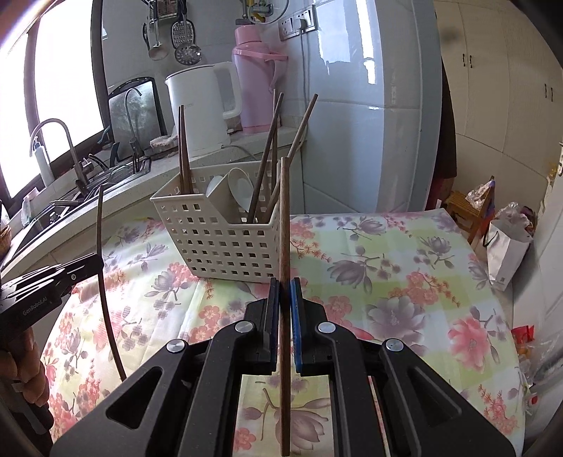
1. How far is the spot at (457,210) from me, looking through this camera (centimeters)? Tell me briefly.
Measured from the camera, the spot at (457,210) is 121.0 cm away.
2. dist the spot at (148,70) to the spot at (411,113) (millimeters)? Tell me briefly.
The straight-line distance between the spot at (148,70) and the spot at (411,113) is 1065 mm.
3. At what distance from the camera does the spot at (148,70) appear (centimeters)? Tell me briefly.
Seen from the camera, the spot at (148,70) lies at a depth of 64.1 cm.
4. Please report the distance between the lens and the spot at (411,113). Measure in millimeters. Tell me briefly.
The z-distance from the camera to the spot at (411,113) is 426 mm.
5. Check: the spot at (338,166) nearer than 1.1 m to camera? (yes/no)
yes
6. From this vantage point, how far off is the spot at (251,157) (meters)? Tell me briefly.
From the viewpoint of this photo, the spot at (251,157) is 0.591 m away.
